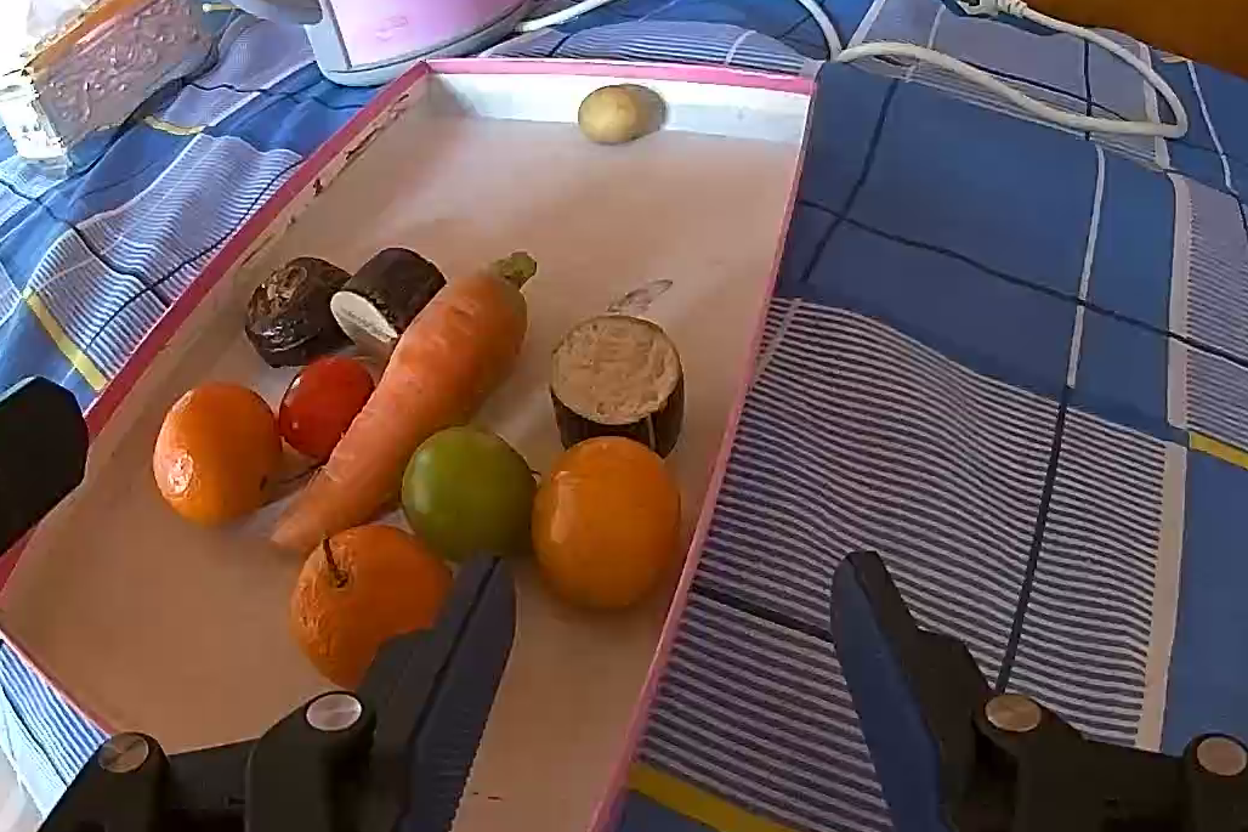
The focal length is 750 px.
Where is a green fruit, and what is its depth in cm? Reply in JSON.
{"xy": [468, 486], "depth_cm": 16.4}
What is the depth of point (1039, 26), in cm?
37.9
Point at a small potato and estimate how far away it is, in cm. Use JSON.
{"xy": [616, 113], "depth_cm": 29.7}
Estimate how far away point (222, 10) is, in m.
0.514
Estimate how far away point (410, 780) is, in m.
0.066
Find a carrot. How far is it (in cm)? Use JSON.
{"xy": [454, 355], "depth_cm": 19.6}
